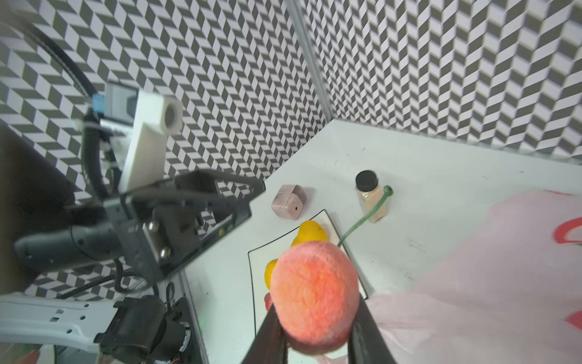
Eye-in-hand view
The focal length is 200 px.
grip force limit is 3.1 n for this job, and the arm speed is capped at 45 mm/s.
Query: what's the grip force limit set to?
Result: 3.1 n
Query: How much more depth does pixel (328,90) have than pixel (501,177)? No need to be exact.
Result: 32 cm
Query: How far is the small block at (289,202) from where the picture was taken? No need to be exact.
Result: 51 cm
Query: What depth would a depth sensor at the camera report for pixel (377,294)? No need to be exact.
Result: 35 cm
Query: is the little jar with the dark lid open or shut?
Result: it's shut, with its dark lid on.
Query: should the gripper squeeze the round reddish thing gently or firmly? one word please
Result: gently
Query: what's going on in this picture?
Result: a wrist camera looks down at a white table where its gripper holds a round reddish object with a green stem-like piece, with a tray, a small jar, a pinkish cloth and another robot arm around it.
